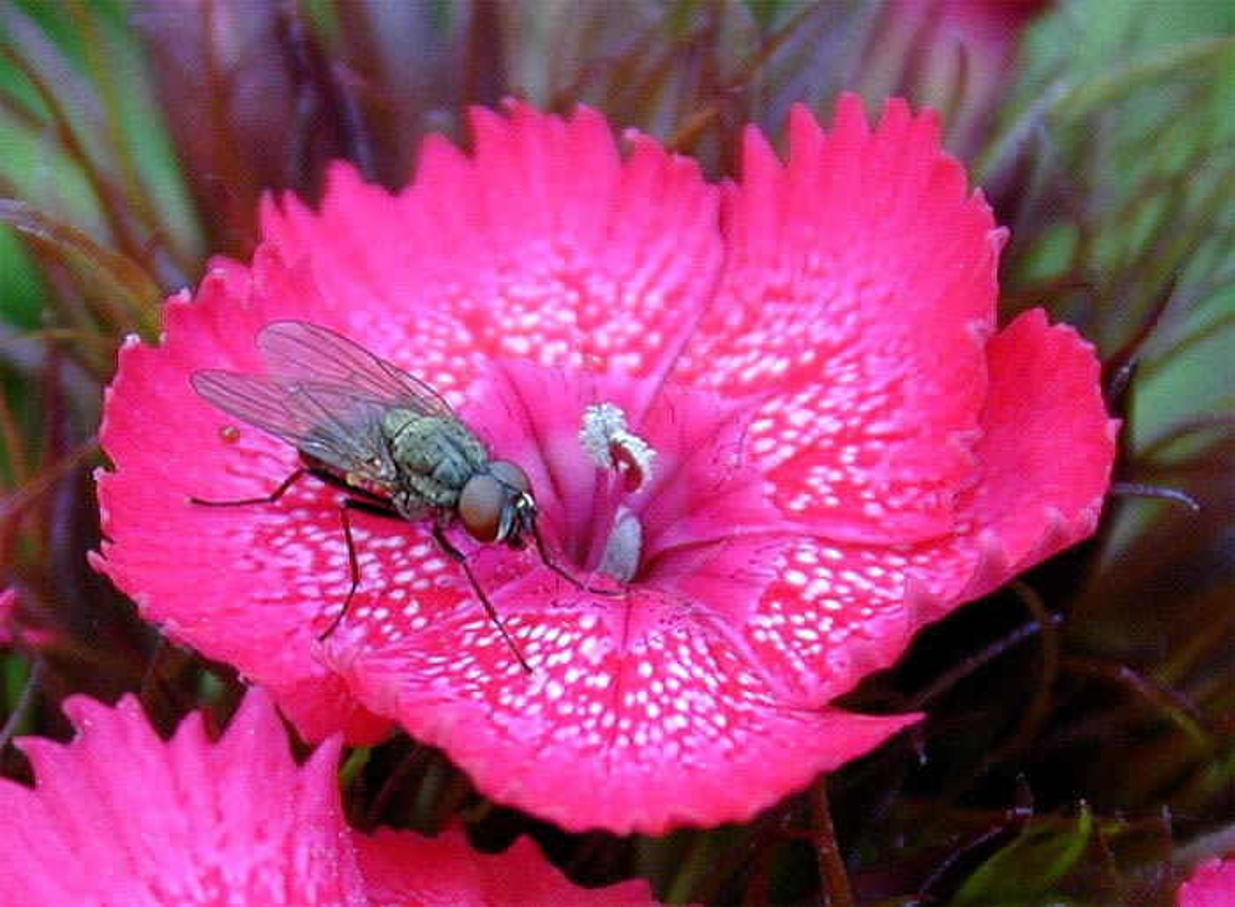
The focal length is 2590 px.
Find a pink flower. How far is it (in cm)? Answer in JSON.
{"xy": [734, 415], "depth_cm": 5.9}
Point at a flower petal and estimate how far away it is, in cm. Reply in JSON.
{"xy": [613, 722], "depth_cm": 5.0}
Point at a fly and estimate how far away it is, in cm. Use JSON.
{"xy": [380, 449], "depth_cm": 5.4}
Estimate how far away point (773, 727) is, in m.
0.050
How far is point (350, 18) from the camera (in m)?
0.072
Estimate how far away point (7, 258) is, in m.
0.071
